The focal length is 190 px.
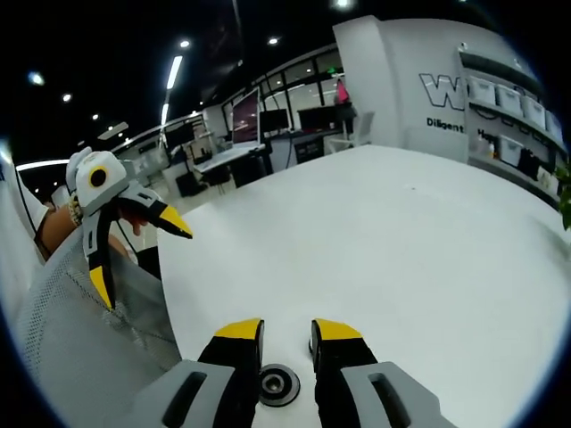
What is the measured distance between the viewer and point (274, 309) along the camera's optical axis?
210mm

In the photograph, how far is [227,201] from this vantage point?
1.780 feet

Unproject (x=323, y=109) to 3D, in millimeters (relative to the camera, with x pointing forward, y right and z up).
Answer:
(2545, 558, 1857)

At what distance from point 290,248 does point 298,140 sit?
2.001 metres

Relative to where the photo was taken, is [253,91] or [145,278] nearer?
[145,278]

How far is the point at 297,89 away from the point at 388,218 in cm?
420.7

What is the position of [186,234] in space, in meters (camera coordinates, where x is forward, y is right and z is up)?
(0.185, -0.110, -0.009)

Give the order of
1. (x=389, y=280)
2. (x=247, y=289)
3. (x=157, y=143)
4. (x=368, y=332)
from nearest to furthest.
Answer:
1. (x=368, y=332)
2. (x=389, y=280)
3. (x=247, y=289)
4. (x=157, y=143)

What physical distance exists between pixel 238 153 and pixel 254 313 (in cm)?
60.8

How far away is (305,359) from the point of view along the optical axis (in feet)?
0.493

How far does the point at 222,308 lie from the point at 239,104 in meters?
0.873

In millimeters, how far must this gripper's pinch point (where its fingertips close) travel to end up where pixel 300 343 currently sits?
73

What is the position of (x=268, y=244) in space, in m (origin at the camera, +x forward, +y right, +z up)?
(0.325, -0.035, -0.032)

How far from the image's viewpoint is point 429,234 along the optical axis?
0.265m

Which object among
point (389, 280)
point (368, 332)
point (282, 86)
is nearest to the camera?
point (368, 332)

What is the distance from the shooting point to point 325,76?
2.746 metres

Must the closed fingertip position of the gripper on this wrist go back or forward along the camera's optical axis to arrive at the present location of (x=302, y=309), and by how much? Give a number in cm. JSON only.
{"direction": "forward", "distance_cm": 7.9}

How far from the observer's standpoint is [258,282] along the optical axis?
0.253 metres

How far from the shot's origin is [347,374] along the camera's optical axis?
0.049 metres

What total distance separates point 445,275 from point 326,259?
18.1cm

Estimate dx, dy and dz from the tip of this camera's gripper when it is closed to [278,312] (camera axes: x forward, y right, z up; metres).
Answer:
(0.080, -0.015, -0.040)

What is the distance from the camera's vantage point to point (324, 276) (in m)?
0.242

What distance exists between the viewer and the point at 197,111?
4259 millimetres

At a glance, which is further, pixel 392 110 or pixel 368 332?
pixel 392 110

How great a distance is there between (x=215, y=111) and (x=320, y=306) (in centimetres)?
596.3

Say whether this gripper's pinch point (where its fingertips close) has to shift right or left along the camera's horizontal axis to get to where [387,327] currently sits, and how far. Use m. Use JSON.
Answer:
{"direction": "right", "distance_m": 0.101}

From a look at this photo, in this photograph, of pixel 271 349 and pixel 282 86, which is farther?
pixel 282 86
